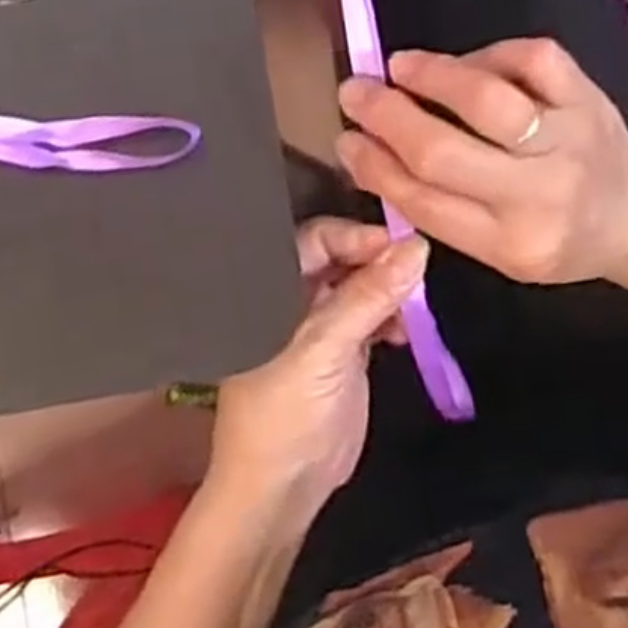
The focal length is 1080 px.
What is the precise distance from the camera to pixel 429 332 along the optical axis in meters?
0.44

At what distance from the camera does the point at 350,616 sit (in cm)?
38.2

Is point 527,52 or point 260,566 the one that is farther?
point 260,566

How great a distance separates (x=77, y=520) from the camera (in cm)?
121.7

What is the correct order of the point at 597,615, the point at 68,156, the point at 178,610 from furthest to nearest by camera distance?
the point at 178,610, the point at 68,156, the point at 597,615

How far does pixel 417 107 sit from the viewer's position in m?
0.39

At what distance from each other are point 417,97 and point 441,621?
0.594ft

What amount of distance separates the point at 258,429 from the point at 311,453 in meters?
0.02

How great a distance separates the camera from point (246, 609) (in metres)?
0.45

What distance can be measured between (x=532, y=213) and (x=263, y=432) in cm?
13.1

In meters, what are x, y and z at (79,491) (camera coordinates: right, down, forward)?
(-0.257, 0.194, 1.215)

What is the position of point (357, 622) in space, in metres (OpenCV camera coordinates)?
(0.015, 0.105, 0.376)

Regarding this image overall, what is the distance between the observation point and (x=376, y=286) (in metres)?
0.42

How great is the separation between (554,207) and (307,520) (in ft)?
0.52

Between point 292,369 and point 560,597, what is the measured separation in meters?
0.12

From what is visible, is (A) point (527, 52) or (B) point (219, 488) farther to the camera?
(B) point (219, 488)

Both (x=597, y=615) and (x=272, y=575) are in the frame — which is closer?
(x=597, y=615)

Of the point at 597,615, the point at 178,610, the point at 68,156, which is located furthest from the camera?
the point at 178,610

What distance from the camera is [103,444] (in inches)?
47.90

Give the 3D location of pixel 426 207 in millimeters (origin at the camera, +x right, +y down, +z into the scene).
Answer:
(43, -40, 406)

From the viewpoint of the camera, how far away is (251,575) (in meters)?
0.44

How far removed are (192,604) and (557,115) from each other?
0.24 m

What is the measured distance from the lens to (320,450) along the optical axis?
1.365 feet
